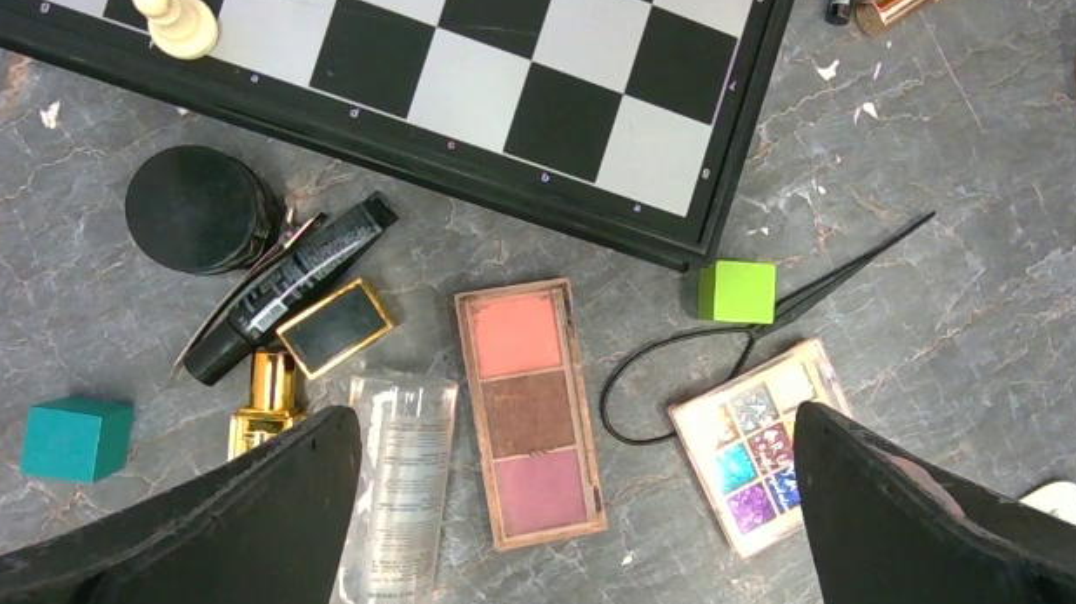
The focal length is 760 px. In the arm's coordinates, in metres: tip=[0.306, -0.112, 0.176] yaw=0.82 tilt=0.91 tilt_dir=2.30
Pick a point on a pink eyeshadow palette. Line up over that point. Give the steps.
Pink eyeshadow palette: at (523, 354)
Spot straight below the gripper: (533, 380)
Offset right in the image ≈ -0.005 m
Offset up in the image ≈ 0.011 m
Image right, in the arm's axes = (cos(yaw), sin(yaw)) = (cos(0.82), sin(0.82)) = (0.682, 0.731)
Image up, in the arm's axes = (-sin(yaw), cos(yaw)) = (-0.731, 0.682)
Move = offset right · image right + offset up · image up = -0.005 · (0.682, 0.731) + 0.011 · (-0.731, 0.682) = (-0.011, 0.004) m
Goal = tip + move = (0.306, -0.112) + (-0.011, 0.004) = (0.295, -0.108) m
Distance to move = √((-0.011)² + 0.004²) = 0.012 m
Lined up to begin with (within 0.02 m)? 0.012 < 0.02, so yes
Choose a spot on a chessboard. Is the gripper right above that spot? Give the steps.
Chessboard: at (517, 53)
Spot straight below the gripper: (533, 380)
Offset right in the image ≈ -0.007 m
Offset up in the image ≈ 0.121 m
Image right, in the arm's axes = (cos(yaw), sin(yaw)) = (cos(0.82), sin(0.82)) = (0.682, 0.731)
Image up, in the arm's axes = (-sin(yaw), cos(yaw)) = (-0.731, 0.682)
Move = offset right · image right + offset up · image up = -0.007 · (0.682, 0.731) + 0.121 · (-0.731, 0.682) = (-0.093, 0.077) m
Goal = tip + move = (0.306, -0.112) + (-0.093, 0.077) = (0.213, -0.035) m
Distance to move = √((-0.093)² + 0.077²) = 0.121 m
Lined up (within 0.02 m)? 0.121 ≥ 0.02, so no
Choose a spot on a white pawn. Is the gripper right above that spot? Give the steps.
White pawn: at (183, 23)
Spot straight below the gripper: (533, 380)
Offset right in the image ≈ -0.117 m
Offset up in the image ≈ 0.121 m
Image right, in the arm's axes = (cos(yaw), sin(yaw)) = (cos(0.82), sin(0.82)) = (0.682, 0.731)
Image up, in the arm's axes = (-sin(yaw), cos(yaw)) = (-0.731, 0.682)
Move = offset right · image right + offset up · image up = -0.117 · (0.682, 0.731) + 0.121 · (-0.731, 0.682) = (-0.168, -0.003) m
Goal = tip + move = (0.306, -0.112) + (-0.168, -0.003) = (0.138, -0.115) m
Distance to move = √((-0.168)² + (-0.003)²) = 0.168 m
Lined up (within 0.02 m)? 0.168 ≥ 0.02, so no
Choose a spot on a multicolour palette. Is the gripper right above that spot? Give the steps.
Multicolour palette: at (732, 423)
Spot straight below the gripper: (533, 380)
Offset right in the image ≈ 0.084 m
Offset up in the image ≈ -0.019 m
Image right, in the arm's axes = (cos(yaw), sin(yaw)) = (cos(0.82), sin(0.82)) = (0.682, 0.731)
Image up, in the arm's axes = (-sin(yaw), cos(yaw)) = (-0.731, 0.682)
Move = offset right · image right + offset up · image up = 0.084 · (0.682, 0.731) + (-0.019) · (-0.731, 0.682) = (0.071, 0.048) m
Goal = tip + move = (0.306, -0.112) + (0.071, 0.048) = (0.377, -0.064) m
Distance to move = √(0.071² + 0.048²) = 0.086 m
Lined up (within 0.02 m)? 0.086 ≥ 0.02, so no
